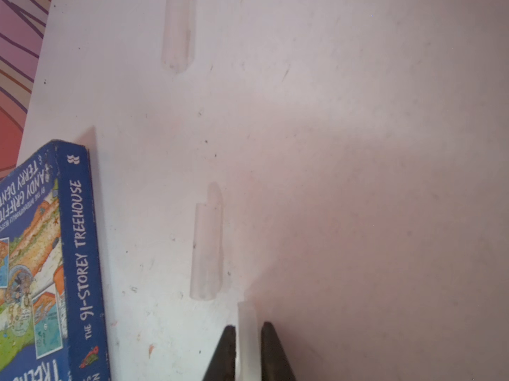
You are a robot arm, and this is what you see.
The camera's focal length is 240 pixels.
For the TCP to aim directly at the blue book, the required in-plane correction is 5.6in left and 2.7in down.
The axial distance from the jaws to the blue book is 1.5in.
